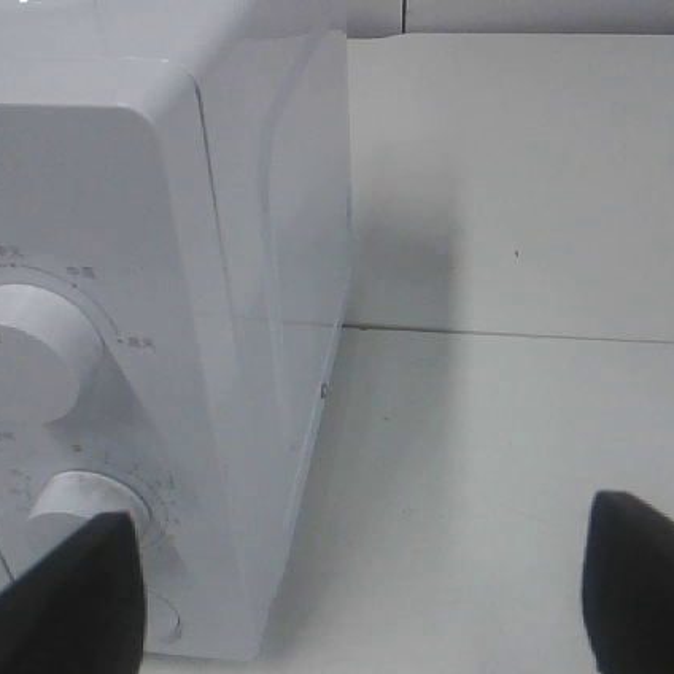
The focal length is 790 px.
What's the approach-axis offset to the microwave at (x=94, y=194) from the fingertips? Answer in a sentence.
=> In the pointing direction, the distance still to close between the jaws and the microwave at (x=94, y=194) is 3.9 inches.
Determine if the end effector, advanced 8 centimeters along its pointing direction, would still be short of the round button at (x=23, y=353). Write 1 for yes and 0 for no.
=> 1
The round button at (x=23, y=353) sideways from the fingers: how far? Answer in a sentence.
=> The arm's lateral step to align the jaws with the round button at (x=23, y=353) is 3.4 inches to the left.
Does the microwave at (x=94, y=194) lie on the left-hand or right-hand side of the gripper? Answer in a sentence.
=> To grasp the microwave at (x=94, y=194), the jaws have to slide left.
